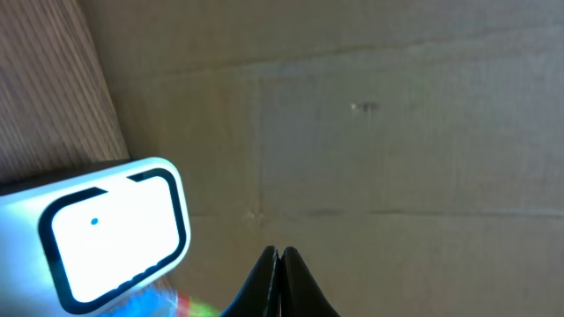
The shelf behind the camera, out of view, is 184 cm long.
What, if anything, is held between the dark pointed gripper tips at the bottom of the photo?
Nothing
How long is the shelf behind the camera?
184 cm
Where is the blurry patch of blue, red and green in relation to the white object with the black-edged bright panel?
The colourful patch is just below the white object in the view.
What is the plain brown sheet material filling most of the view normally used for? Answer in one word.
Packaging
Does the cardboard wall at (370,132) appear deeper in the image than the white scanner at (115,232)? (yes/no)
Yes.
